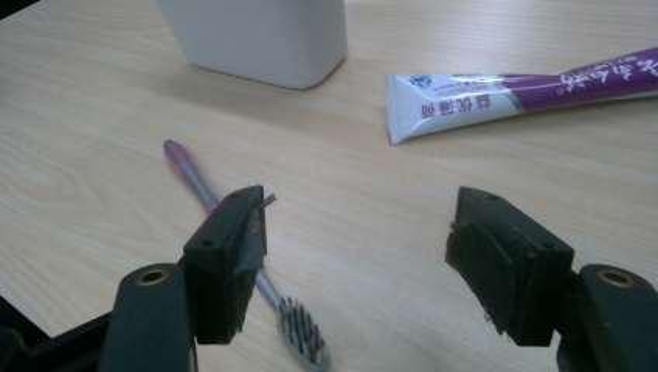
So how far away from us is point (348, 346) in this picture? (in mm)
139 mm.

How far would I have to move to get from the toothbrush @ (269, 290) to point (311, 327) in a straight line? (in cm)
2.6 cm.

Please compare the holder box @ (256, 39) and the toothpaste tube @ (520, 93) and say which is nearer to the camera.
The toothpaste tube.

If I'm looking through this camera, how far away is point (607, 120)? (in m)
0.196 m.

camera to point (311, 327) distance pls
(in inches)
5.7 in.

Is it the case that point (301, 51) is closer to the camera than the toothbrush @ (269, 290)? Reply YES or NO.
NO.

